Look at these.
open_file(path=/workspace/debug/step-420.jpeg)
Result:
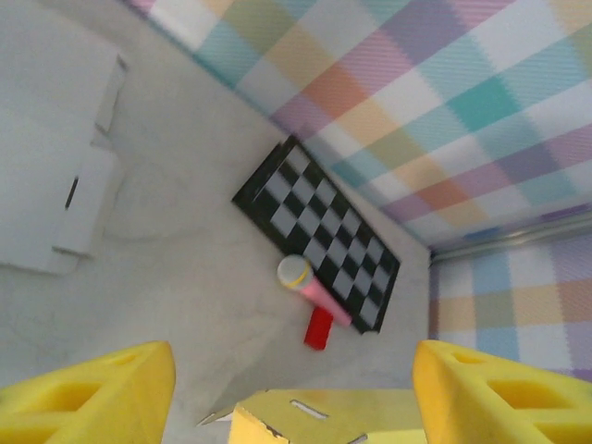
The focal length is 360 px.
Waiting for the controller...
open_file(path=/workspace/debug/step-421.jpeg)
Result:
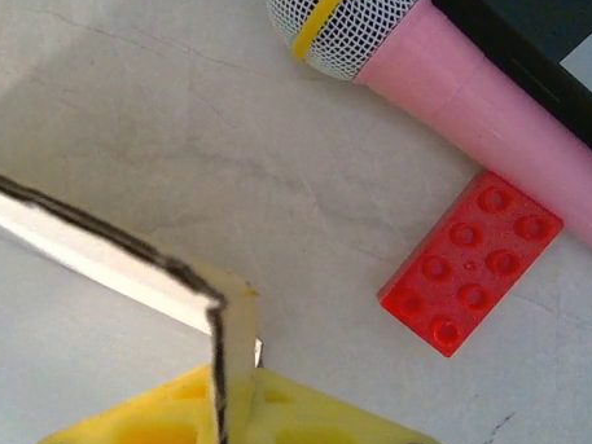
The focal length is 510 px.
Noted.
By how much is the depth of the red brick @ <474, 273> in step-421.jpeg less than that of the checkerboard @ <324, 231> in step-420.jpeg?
45.7 centimeters

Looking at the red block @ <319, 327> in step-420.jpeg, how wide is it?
3.9 centimeters

